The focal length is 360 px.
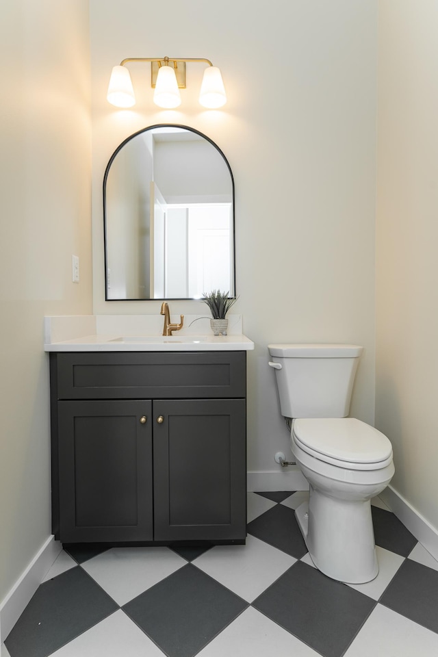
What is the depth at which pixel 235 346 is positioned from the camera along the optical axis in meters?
1.30

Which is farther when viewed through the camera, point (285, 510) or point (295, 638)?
point (285, 510)

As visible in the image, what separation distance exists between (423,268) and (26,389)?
5.07ft

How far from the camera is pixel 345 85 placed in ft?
5.95

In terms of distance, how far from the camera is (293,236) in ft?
6.05

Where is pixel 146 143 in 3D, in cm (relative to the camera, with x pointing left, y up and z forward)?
(37, 95, 184)

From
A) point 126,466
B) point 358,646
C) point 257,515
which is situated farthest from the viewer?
point 257,515

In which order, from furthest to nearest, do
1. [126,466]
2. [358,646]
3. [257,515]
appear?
[257,515] > [126,466] > [358,646]

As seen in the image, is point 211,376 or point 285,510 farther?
point 285,510

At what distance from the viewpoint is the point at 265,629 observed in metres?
1.04

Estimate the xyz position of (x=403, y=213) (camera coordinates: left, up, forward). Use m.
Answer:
(-0.81, 0.51, 1.58)

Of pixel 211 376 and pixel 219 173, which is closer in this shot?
pixel 211 376

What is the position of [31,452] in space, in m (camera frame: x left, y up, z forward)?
(0.64, -0.42, 1.21)

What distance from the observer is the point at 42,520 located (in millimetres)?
1271

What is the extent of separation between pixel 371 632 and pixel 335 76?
2.29 meters

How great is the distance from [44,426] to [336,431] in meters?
1.09

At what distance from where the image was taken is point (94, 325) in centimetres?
182

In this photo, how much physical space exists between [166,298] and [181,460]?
2.81ft

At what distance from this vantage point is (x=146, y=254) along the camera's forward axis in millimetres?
1863

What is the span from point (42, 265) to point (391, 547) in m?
1.71

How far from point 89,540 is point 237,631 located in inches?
23.7

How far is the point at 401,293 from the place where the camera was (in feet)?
5.26

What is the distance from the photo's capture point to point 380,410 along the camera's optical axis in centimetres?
182
